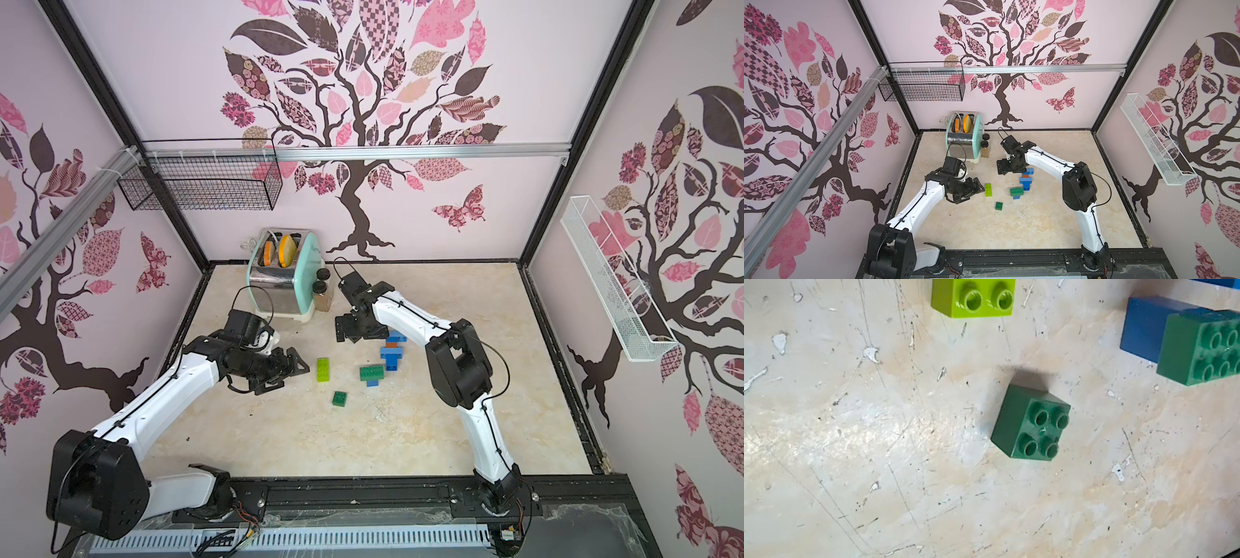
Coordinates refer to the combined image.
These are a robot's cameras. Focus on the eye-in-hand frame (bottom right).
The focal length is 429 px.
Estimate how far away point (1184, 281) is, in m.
0.291
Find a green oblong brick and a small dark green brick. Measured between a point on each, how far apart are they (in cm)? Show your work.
Green oblong brick: at (1208, 346), depth ≈ 21.3 cm
Small dark green brick: at (1029, 424), depth ≈ 22.0 cm
Gap in the image plane ≈ 9.5 cm
Depth gap = 22.0 − 21.3 = 0.7 cm
Straight-line distance = √(gap in the image plane² + depth gap²) = √(9.5² + 0.7²) = 9.5 cm
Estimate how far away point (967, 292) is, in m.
0.173
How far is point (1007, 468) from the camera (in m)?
0.248
